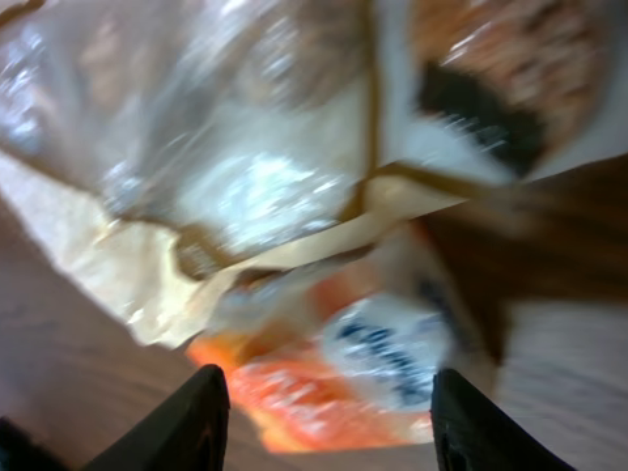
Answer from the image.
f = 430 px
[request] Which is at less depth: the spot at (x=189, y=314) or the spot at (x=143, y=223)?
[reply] spot at (x=143, y=223)
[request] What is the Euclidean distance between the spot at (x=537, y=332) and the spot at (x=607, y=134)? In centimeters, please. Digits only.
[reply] 5.1
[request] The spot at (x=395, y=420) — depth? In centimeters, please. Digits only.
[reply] 10.5
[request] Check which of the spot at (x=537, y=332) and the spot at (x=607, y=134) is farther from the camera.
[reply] spot at (x=537, y=332)
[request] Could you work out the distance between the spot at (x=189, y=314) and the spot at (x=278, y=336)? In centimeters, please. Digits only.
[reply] 5.1
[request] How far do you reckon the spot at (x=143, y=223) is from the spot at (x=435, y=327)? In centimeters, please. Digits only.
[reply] 8.3
